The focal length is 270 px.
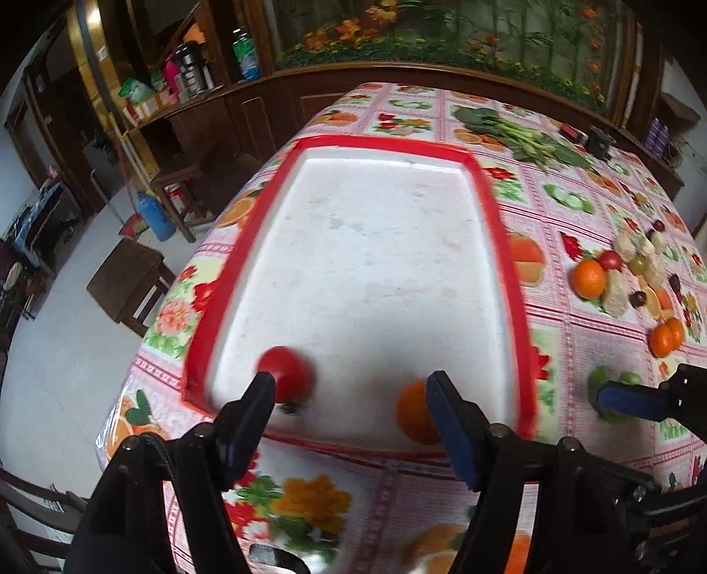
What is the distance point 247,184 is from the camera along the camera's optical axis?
30.0 cm

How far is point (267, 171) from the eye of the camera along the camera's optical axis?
29.0 centimetres

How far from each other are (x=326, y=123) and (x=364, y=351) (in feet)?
1.207

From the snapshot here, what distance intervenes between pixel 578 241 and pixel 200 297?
14.58 inches

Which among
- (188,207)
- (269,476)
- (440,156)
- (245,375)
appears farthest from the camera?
(188,207)

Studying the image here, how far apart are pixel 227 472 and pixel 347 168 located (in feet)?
0.971

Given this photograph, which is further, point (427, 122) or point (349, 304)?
point (427, 122)

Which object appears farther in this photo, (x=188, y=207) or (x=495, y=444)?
(x=188, y=207)

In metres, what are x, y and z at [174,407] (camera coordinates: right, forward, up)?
(-0.124, 0.152, -0.073)

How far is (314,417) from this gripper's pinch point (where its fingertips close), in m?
0.042

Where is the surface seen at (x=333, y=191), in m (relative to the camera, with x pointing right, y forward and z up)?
(-0.016, 0.255, 0.112)

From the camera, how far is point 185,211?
1.339m

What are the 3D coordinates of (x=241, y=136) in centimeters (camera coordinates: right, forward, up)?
(-56.5, 113.6, 87.2)

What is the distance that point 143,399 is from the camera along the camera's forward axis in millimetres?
153

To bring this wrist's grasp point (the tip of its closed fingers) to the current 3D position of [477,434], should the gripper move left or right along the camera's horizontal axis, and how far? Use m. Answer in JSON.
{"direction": "right", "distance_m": 0.040}

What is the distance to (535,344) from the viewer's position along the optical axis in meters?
0.161

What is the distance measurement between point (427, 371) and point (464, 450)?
0.290 ft

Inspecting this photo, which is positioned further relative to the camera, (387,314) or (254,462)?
(387,314)

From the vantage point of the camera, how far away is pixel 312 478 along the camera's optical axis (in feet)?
0.428

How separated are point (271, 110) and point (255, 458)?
1480 millimetres

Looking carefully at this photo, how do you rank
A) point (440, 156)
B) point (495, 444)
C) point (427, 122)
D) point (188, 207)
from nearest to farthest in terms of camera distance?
1. point (495, 444)
2. point (440, 156)
3. point (427, 122)
4. point (188, 207)

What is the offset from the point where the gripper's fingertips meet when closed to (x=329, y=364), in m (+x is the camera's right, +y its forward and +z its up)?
(-0.012, 0.034, -0.003)

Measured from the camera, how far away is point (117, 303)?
0.581 m

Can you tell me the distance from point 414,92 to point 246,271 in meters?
0.540

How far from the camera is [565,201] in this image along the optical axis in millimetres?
239

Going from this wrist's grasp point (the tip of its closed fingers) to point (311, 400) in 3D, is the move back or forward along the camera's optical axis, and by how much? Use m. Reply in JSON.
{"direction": "forward", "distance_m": 0.023}

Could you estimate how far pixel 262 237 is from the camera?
22.1cm
